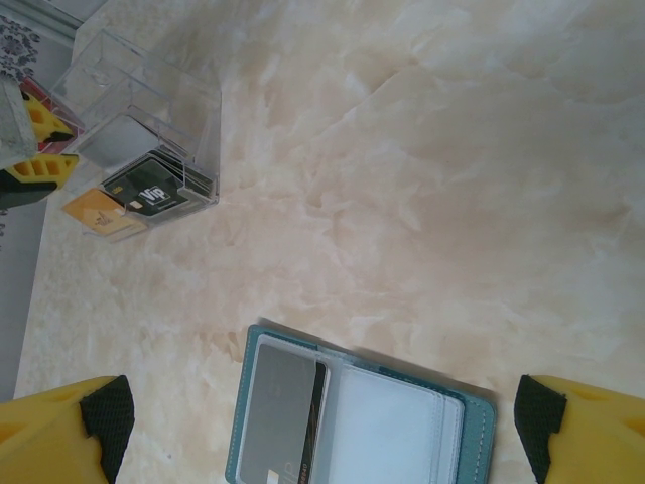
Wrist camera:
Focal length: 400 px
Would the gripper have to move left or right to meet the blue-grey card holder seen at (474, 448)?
Right

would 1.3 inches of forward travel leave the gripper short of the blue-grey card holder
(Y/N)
Y

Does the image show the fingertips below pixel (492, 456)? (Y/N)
N

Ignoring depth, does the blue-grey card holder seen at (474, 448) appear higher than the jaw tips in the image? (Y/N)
N

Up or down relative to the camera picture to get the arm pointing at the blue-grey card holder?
Down

